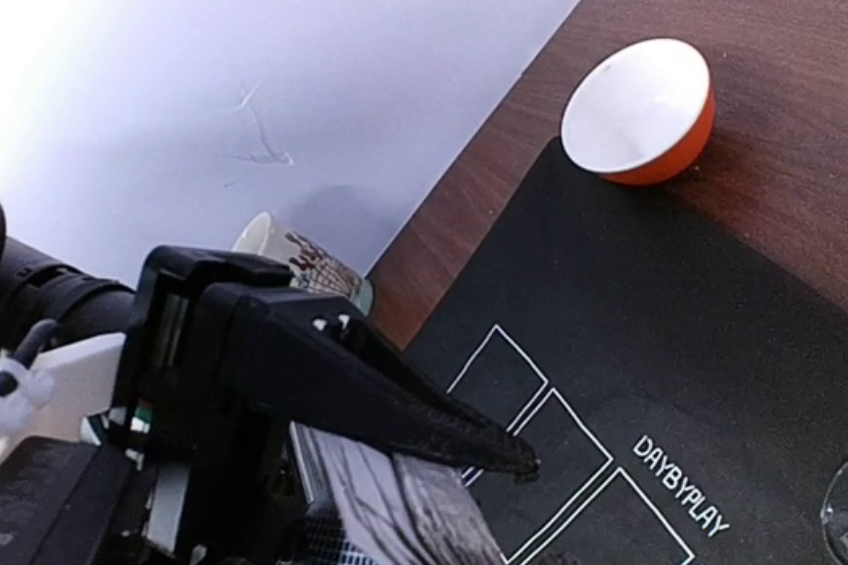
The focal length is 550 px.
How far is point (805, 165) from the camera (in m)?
0.263
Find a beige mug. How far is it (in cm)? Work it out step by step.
Position in the image: (318, 271)
Endpoints: (245, 228), (371, 302)
Size in the image = √((371 − 245)² + (302 − 228)²) = 146 px
Actual size ≈ 15.2 cm
Distance = focal length × actual size ÷ size in the image = 550 × 15.2 ÷ 146 = 57.3 cm
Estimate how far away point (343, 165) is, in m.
0.616
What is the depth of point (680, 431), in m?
0.264
